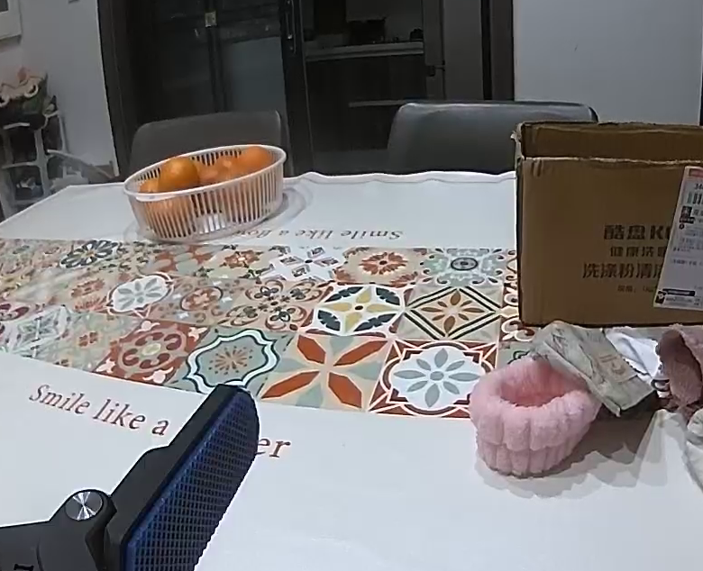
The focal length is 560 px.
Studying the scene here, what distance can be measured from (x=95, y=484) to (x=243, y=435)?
0.317m

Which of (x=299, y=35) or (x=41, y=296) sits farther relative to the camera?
(x=299, y=35)

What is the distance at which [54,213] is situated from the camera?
0.979m

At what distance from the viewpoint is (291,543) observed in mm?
302

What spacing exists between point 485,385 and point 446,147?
66.5cm

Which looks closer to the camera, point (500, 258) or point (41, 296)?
point (500, 258)

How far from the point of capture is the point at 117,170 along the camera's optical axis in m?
2.117

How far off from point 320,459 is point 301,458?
0.014m

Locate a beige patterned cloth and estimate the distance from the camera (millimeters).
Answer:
(591, 367), 297 millimeters

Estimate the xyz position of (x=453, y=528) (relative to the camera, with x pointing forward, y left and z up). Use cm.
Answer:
(29.5, -5.2, -14.1)

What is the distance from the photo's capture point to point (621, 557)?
0.249 m

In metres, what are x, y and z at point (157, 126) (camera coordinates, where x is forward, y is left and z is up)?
(1.082, 0.420, 0.315)

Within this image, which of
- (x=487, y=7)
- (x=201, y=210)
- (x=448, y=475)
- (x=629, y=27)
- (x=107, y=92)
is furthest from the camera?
(x=107, y=92)

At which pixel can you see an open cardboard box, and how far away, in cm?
(650, 222), 38.4 cm

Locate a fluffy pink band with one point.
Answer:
(532, 421)

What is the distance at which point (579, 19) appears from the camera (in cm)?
137.7

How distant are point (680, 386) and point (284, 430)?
0.275 meters

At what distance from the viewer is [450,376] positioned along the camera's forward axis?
42.3 centimetres

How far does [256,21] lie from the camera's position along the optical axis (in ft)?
5.926

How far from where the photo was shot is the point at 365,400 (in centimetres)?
41.3
